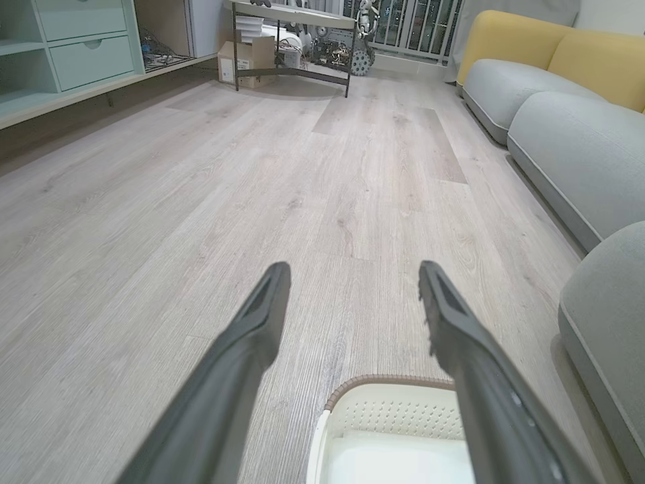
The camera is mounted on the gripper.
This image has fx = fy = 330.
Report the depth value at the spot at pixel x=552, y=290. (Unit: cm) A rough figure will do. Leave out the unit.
82
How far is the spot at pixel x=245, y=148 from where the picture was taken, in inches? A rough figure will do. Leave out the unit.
55
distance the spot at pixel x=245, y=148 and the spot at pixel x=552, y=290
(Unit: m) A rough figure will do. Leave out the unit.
1.21
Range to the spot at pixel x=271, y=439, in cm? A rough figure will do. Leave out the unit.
52
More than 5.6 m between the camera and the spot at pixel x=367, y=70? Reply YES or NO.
NO
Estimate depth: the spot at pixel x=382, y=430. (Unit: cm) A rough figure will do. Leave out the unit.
47
